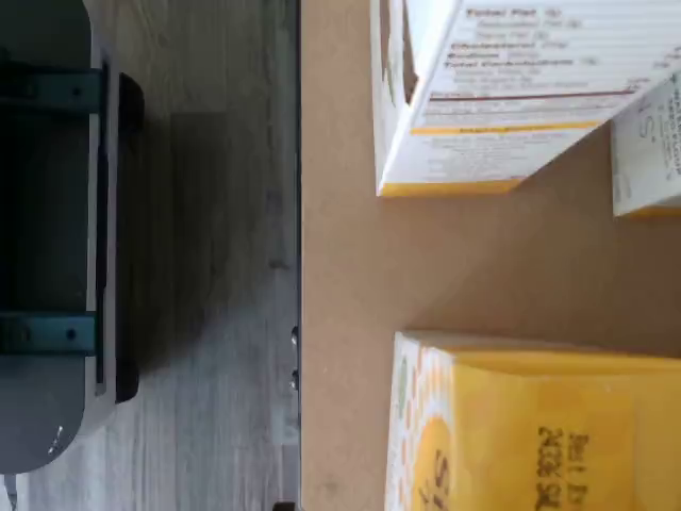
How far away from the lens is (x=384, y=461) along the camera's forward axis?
9.71 inches

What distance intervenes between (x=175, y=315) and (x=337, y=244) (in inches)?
29.94

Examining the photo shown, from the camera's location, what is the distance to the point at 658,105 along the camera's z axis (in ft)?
0.704

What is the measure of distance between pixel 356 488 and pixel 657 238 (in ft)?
0.498

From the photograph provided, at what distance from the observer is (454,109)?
0.142m

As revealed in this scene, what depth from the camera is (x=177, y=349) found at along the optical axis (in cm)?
95.9

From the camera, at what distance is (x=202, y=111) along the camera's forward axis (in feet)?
3.246

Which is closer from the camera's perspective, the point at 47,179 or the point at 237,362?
the point at 47,179

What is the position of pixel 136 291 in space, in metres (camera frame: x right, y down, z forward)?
(-0.319, 0.036, 0.964)

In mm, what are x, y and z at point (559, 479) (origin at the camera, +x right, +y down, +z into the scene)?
(37, 37, 114)

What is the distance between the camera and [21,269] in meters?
0.638

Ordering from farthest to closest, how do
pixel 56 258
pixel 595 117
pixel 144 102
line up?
pixel 144 102 > pixel 56 258 > pixel 595 117

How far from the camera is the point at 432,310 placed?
25.1cm

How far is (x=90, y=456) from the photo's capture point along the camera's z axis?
0.941 m

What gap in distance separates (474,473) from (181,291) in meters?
0.894

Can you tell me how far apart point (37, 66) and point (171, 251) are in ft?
1.287

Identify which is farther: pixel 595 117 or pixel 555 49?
pixel 595 117

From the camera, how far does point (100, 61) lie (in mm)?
674

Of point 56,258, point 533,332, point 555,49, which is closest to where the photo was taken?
point 555,49

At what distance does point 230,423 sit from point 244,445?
1.51 inches

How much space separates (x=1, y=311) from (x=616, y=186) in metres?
0.537

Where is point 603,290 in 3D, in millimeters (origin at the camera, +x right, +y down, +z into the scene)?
(99, 9, 252)
